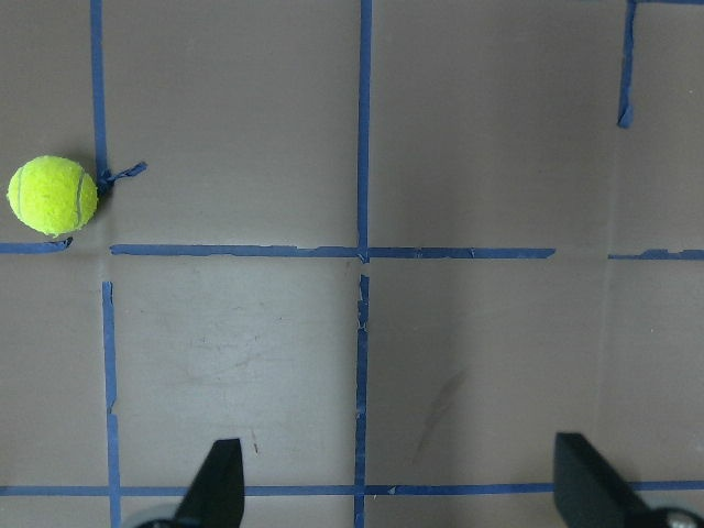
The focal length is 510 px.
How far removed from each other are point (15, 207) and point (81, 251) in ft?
0.237

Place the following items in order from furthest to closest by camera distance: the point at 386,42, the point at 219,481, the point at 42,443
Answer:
the point at 42,443 > the point at 386,42 > the point at 219,481

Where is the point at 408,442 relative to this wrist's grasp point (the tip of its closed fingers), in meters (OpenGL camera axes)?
(0.041, -0.119, -0.348)

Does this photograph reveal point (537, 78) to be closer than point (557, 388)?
Yes

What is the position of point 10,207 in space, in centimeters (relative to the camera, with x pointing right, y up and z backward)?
(-31.6, 5.4, -46.7)

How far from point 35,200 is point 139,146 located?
10.0 centimetres

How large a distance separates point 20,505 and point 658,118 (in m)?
0.723

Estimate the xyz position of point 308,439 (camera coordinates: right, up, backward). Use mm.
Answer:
(-46, -171, -504)

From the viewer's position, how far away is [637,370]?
509 mm

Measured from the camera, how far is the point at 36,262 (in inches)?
18.65

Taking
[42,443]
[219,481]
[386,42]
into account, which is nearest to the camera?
[219,481]

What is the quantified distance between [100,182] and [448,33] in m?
0.345

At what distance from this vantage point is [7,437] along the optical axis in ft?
1.614

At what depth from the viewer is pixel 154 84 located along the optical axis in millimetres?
460

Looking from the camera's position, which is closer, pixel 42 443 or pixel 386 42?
pixel 386 42

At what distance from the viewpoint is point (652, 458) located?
0.520 metres

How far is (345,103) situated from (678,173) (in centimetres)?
32.4

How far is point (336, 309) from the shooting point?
1.607ft

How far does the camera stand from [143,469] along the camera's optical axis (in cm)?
50.1

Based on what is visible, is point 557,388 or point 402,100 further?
point 557,388

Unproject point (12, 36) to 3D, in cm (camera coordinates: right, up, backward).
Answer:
(-30.4, 20.4, -45.0)

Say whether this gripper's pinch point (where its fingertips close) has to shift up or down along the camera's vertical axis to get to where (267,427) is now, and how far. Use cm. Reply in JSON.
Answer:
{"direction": "down", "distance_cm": 10.1}

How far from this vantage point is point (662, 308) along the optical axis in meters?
0.502

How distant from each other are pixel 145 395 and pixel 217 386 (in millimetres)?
69

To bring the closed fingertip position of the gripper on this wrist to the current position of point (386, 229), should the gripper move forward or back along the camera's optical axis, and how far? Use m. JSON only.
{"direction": "forward", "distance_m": 0.323}

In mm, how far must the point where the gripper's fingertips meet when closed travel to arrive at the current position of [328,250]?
333

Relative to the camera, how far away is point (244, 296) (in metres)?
0.485
